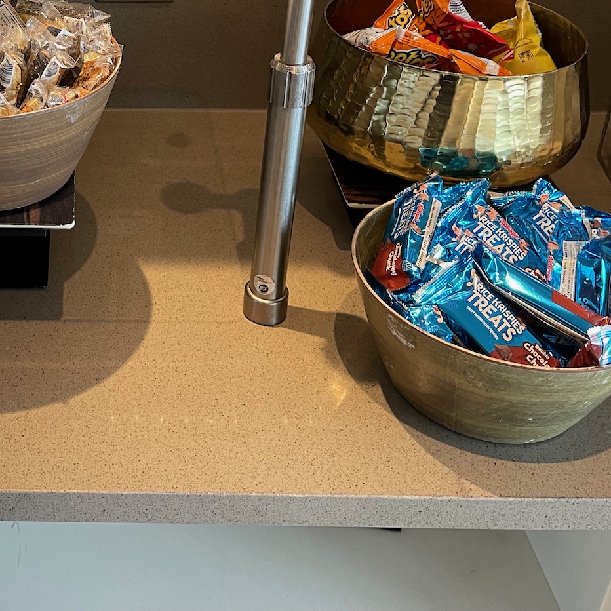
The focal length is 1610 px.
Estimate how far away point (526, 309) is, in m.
1.70
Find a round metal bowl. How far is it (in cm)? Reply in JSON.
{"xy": [485, 377], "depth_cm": 165.3}
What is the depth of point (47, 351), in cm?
187.2
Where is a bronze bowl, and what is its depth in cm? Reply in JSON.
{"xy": [448, 101], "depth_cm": 185.8}
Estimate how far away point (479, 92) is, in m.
1.84
